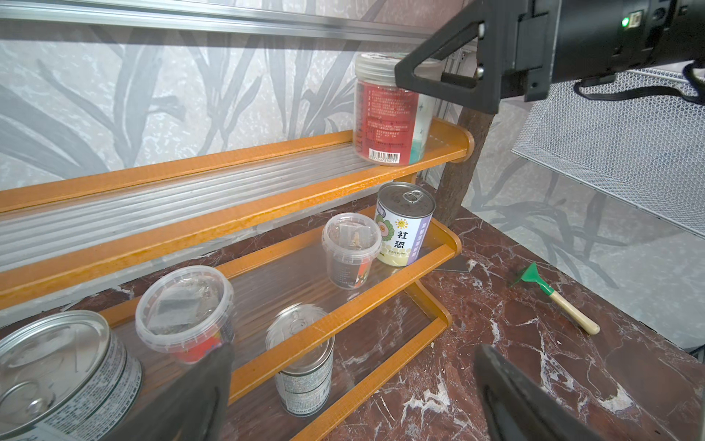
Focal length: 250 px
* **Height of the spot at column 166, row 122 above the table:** 241 millimeters.
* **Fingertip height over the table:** 309 millimeters.
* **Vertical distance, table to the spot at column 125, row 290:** 0 millimeters.
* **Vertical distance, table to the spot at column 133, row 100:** 276 millimeters.
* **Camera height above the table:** 407 millimeters.
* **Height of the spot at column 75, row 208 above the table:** 288 millimeters.
